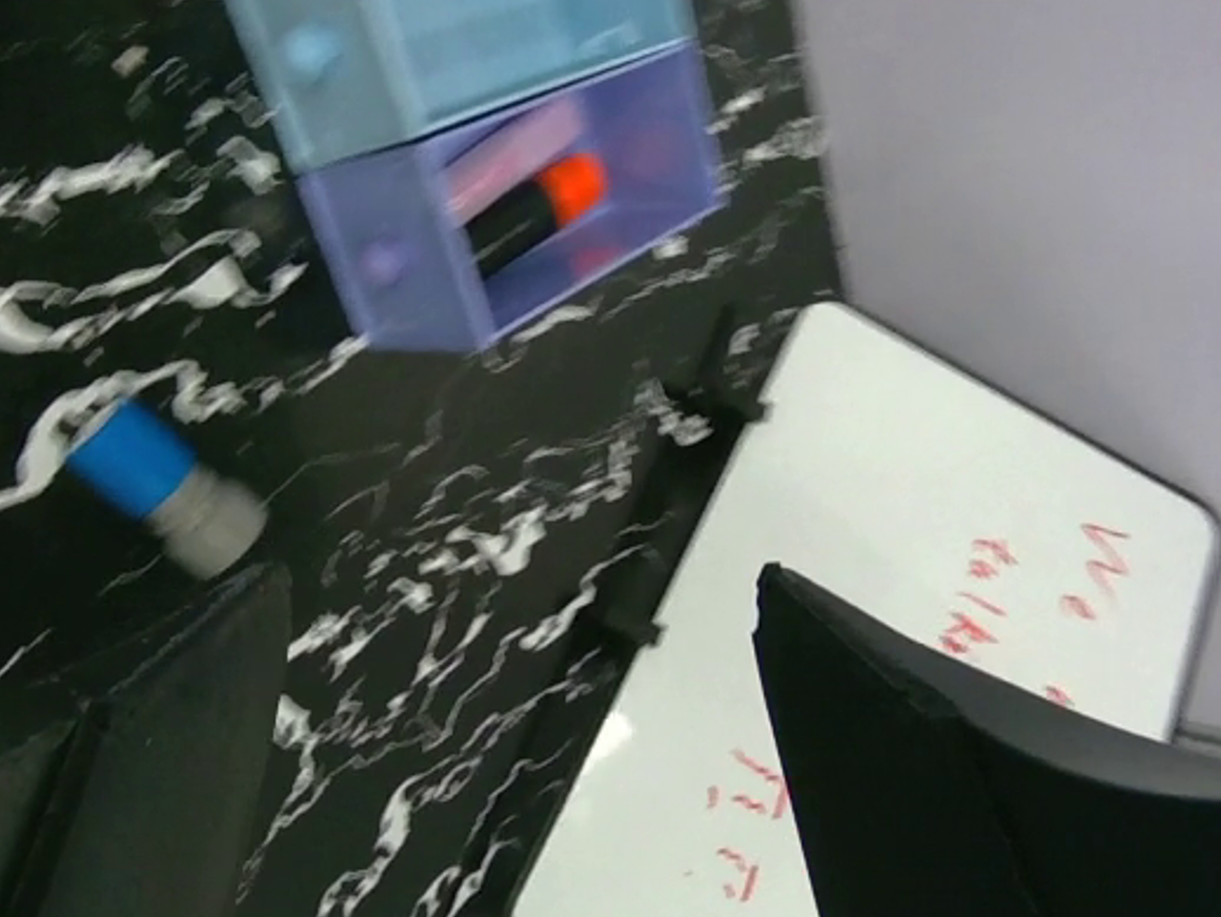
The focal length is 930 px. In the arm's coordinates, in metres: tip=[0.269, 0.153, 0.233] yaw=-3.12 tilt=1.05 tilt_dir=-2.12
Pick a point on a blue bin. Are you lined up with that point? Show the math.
Blue bin: at (515, 1)
Going straight down, the gripper lands at: (71, 503)
Offset right in the image ≈ 0.193 m
Offset up in the image ≈ 0.220 m
Image right, in the arm's axes = (cos(yaw), sin(yaw)) = (cos(-3.12), sin(-3.12)) = (-1.000, -0.022)
Image up, in the arm's axes = (-sin(yaw), cos(yaw)) = (0.022, -1.000)
Move = offset right × image right + offset up × image up = 0.193 × (-1.000, -0.022) + 0.220 × (0.022, -1.000) = (-0.188, -0.224) m
Target = tip + move = (0.269, 0.153) + (-0.188, -0.224) = (0.081, -0.071) m
Distance to move = √((-0.188)² + (-0.224)²) = 0.292 m
Lined up (within 0.02 m)? 0.292 ≥ 0.02, so no
